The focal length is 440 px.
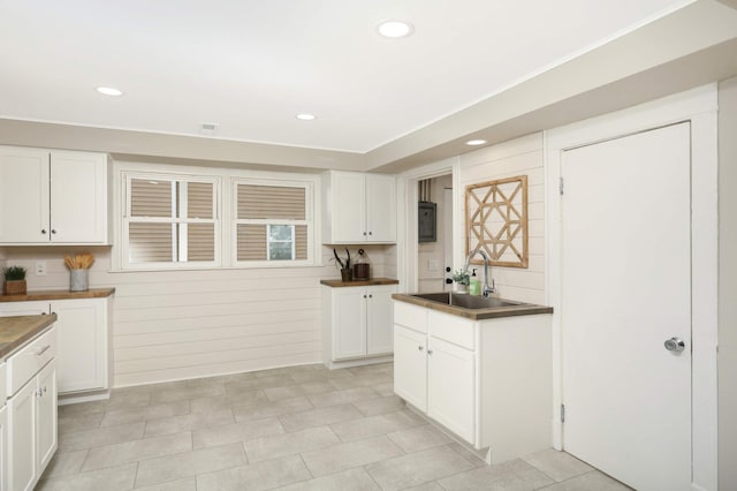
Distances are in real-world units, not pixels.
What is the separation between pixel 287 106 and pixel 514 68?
1.58 m

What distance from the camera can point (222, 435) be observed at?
10.4ft

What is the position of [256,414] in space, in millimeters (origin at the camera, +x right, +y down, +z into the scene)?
(-897, 1348, 3557)

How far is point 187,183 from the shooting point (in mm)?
4477

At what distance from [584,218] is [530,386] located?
1.13 metres

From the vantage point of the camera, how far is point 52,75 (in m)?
2.60

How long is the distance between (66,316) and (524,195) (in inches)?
148

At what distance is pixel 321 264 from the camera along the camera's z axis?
5.10 m

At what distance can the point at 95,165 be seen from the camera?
383 centimetres

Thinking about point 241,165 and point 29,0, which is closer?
point 29,0

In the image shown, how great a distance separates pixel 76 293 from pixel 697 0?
4.47 metres

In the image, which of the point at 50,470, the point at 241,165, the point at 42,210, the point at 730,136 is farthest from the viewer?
the point at 241,165

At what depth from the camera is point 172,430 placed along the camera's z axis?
3.26 metres

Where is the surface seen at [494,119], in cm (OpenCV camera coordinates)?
(82, -82, 291)

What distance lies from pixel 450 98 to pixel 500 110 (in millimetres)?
362

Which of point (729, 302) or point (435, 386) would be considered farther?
point (435, 386)

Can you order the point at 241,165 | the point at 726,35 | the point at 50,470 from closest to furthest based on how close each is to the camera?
the point at 726,35
the point at 50,470
the point at 241,165

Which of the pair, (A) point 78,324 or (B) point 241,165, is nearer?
(A) point 78,324

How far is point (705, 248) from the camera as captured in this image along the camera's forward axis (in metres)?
2.14

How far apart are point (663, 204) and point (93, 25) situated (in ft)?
9.56

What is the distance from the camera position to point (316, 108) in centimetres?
328

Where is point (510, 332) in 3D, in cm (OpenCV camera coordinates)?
(91, 55, 284)

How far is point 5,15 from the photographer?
75.4 inches
